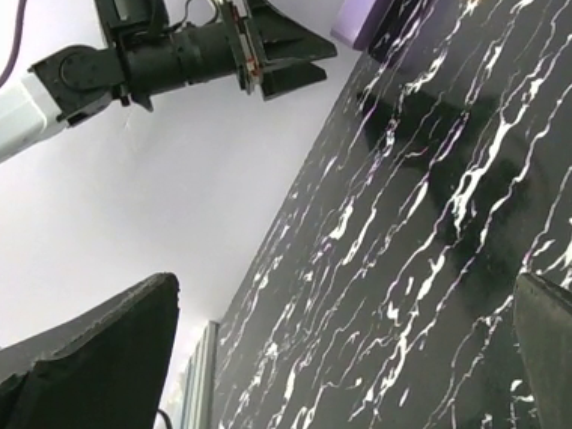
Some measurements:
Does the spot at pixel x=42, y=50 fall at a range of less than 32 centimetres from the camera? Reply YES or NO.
NO
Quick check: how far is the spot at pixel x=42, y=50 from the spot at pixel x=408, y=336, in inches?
~23 inches
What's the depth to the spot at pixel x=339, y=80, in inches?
29 inches.
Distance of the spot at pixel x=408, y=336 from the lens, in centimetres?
It's about 32 centimetres away.
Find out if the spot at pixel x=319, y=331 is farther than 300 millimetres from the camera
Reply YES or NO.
YES
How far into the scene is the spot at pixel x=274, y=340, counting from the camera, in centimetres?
The camera is 56 centimetres from the spot at pixel x=274, y=340.
